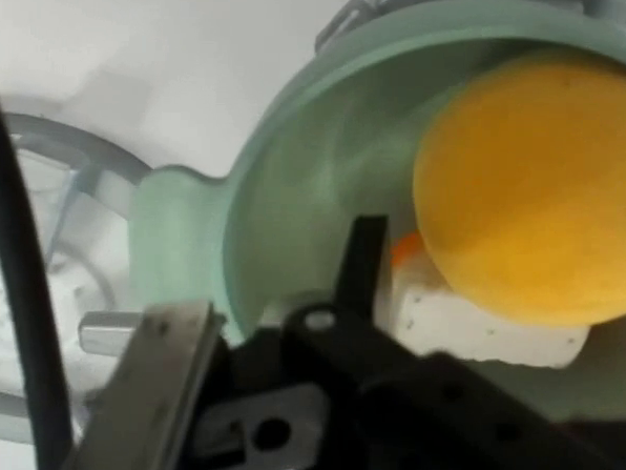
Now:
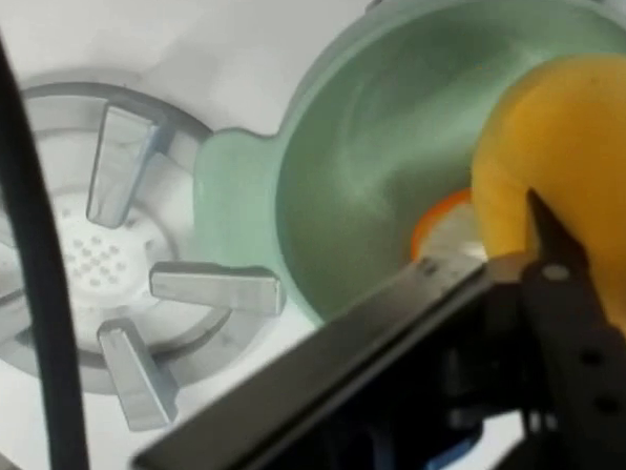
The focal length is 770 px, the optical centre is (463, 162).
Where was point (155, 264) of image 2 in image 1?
[86, 314]
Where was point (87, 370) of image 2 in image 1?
[20, 420]
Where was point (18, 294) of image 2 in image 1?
out of view
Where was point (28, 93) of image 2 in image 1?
out of view
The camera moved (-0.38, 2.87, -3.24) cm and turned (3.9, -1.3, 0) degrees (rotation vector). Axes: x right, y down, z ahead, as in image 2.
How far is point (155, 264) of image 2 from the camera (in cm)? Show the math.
Match in image 1: (86, 314)
Lens distortion: small
With the camera's turn undone = (86, 314) rotated by (-3.9, 1.3, 0) degrees = (102, 367)
Parallax in y = 367 - 264 = 103 px
Pixels from centre = 367 - 162 = 205 px
Depth = (focal length * move down - pixels from centre * move ahead) / parallax = (770 * 2.87 - 205 * (-3.24)) / 103 = (2209.9 - (-664.2)) / 103 = 2874.1 / 103 = 27.9 cm
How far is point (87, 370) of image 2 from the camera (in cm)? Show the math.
Match in image 1: (20, 420)
Lens distortion: small
With the camera's turn undone = (20, 420) rotated by (-3.9, 1.3, 0) degrees = (32, 476)
Parallax in y = 476 - 370 = 106 px
Pixels from centre = 476 - 162 = 314 px
Depth = (focal length * move down - pixels from centre * move ahead) / parallax = (770 * 2.87 - 314 * (-3.24)) / 106 = (2209.9 - (-1017.36)) / 106 = 3227.26 / 106 = 30.4 cm
